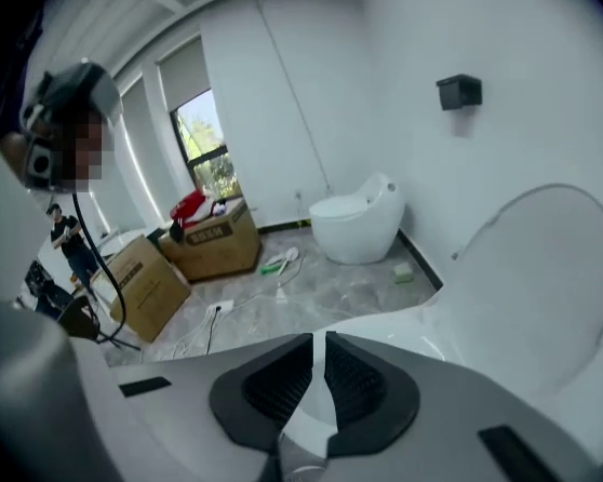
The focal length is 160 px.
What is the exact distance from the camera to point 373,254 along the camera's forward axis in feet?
3.573

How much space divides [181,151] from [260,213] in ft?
4.358

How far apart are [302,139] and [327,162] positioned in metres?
0.333

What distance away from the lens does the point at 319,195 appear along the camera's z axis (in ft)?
5.665

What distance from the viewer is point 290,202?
180.3cm

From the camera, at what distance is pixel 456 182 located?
55.5 cm

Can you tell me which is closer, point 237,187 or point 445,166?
point 445,166

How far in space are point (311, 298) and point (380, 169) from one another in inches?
54.50

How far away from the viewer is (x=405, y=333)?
361 millimetres

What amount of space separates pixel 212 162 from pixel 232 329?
1925 millimetres

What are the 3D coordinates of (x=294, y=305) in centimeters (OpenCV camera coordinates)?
(-5.1, 42.0, 101.8)

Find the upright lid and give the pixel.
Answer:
(557,279)

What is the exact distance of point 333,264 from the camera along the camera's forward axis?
125.6cm

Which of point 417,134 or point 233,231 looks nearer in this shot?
point 417,134

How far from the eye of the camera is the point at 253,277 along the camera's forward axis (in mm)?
1338

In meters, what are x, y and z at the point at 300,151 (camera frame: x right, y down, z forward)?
(-0.017, -0.875, 1.503)

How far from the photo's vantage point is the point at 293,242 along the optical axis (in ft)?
5.443
